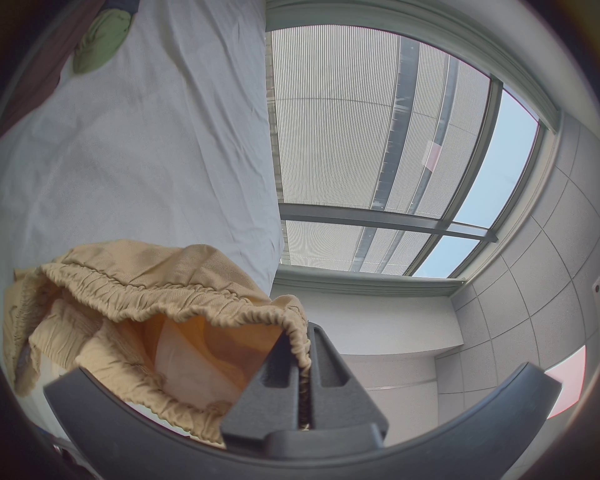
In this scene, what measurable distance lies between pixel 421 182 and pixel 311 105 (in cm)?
105.3

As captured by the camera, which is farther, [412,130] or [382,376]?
[382,376]

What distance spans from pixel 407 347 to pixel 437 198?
1.75 m

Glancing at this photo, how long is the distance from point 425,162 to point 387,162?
32.9cm

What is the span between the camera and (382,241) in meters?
1.53

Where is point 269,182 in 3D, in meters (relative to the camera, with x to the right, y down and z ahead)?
(-0.202, -0.381, 1.034)

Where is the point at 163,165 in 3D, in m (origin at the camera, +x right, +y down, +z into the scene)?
(-0.304, -0.167, 0.274)

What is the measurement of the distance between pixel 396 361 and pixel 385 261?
1.51 meters

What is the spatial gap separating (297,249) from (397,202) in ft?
3.55

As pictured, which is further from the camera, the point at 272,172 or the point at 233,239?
the point at 272,172

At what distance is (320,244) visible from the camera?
5.313 feet

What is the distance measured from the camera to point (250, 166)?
0.72 metres

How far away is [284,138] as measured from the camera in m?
1.06

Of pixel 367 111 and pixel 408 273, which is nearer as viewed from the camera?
pixel 367 111

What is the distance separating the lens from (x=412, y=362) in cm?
163.3

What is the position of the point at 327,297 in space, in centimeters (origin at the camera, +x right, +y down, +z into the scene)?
(35.8, 74.8, 203.5)

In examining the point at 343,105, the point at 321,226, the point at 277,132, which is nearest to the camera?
the point at 343,105

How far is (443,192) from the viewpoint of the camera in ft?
3.72

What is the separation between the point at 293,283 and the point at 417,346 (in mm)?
1824

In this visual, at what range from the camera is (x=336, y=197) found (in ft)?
4.52

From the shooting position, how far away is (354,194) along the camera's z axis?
52.04 inches

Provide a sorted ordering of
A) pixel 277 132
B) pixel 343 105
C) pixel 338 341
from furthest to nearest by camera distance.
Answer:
pixel 338 341 → pixel 277 132 → pixel 343 105

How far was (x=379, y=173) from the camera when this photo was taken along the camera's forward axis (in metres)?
1.15
